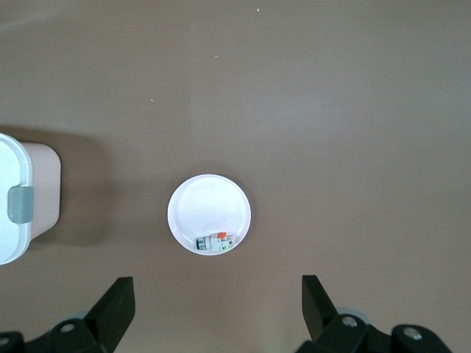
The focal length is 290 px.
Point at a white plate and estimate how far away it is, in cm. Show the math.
Position in the image: (208, 205)
Edges: (168, 214), (250, 214)
Span in the image = 250 - 168 = 82 px
Real span ≈ 18.3 cm
Depth = focal length * real span / span in the image = 290 * 18.3 / 82 = 64.7 cm
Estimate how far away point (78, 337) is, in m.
0.098
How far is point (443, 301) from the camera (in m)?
0.671
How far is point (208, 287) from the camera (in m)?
0.669
